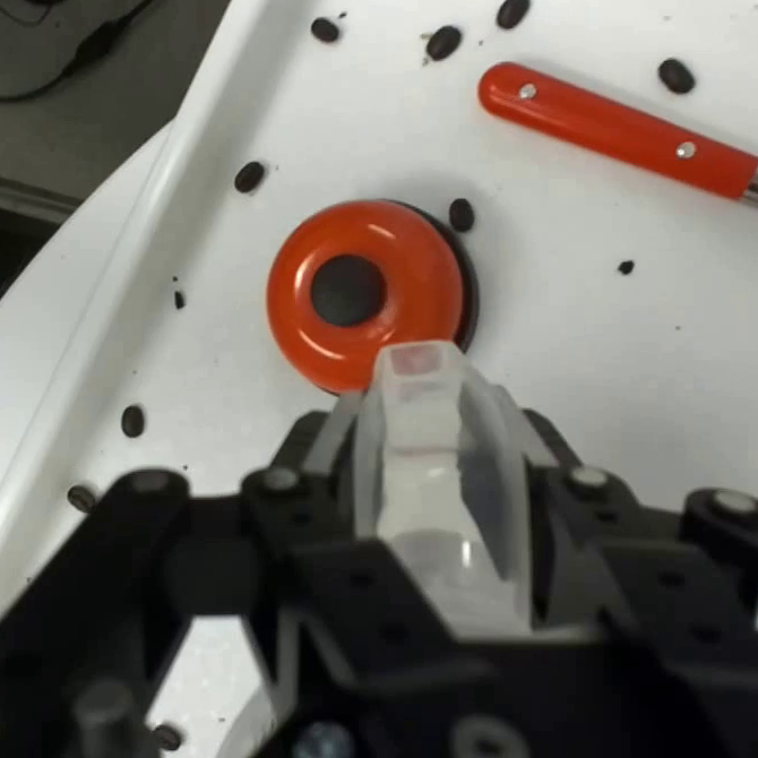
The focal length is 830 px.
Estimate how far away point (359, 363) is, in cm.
25.7
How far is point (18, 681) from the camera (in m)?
0.09
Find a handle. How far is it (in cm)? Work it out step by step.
Position in the image: (527, 97)
Edge pixels: (480, 80), (751, 181)
Size in pixels = √((751 - 480)² + (181 - 80)²) = 289 px
True size ≈ 8.6 cm
Distance = focal length × true size / size in pixels = 830 × 8.6 / 289 = 24.7 cm
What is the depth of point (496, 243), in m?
0.28
